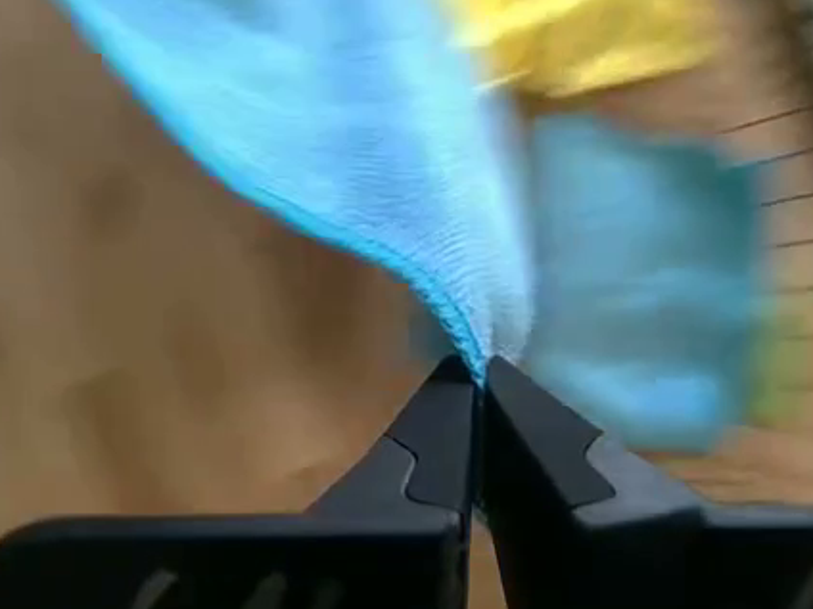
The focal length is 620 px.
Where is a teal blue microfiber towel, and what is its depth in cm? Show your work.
Position in the image: (649, 230)
Edge pixels: (644, 446), (651, 142)
Apparent span = sqrt((651 - 644)^2 + (446 - 142)^2) = 304 px
Physical span: about 22.4 cm
Depth = focal length * physical span / apparent span = 620 * 22.4 / 304 = 45.7 cm
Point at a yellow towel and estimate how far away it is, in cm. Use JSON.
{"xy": [576, 0], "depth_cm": 46.0}
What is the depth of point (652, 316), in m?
0.450
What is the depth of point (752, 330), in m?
0.468
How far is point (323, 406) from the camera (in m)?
0.400
